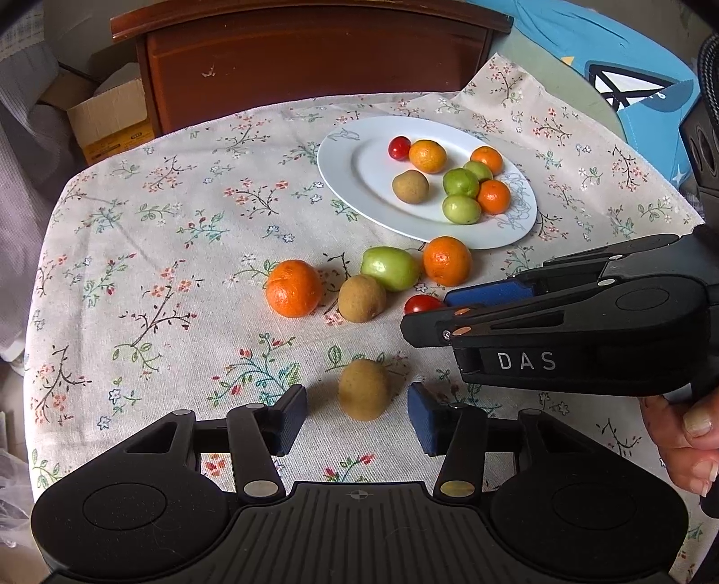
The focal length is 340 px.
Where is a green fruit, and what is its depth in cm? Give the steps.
Location: (389, 268)
Endpoints: (366, 250), (416, 283)
Span in the image = √((416 - 366)² + (283 - 250)²) = 60 px
Real span ≈ 3.6 cm
Distance from the camera = focal length × real span / span in the image = 340 × 3.6 / 60 = 20.4 cm
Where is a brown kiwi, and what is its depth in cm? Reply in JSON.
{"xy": [361, 298], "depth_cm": 18.1}
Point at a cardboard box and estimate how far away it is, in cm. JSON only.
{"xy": [108, 117], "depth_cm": 31.0}
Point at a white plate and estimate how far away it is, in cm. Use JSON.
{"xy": [355, 180], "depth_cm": 25.8}
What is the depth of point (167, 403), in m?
0.151
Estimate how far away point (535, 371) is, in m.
0.088
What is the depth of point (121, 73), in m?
0.379
